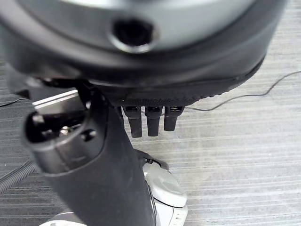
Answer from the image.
Which is the more distant of pixel (271, 219) and pixel (183, 100)? Tell me briefly. -> Pixel (271, 219) is deeper.
Find out if pixel (218, 129) is farther than 10 in from the camera -> yes
Looking at this photo, what's the depth of pixel (217, 103)? Tell me briefly. -> Depth: 25.2 in.
Depth to pixel (281, 56), please. Tell me briefly. -> Roughly 25.3 in.
How much distance lies between pixel (282, 99) and pixel (281, 56), point to point? Tell me briefly. -> That's roughly 7.8 in.
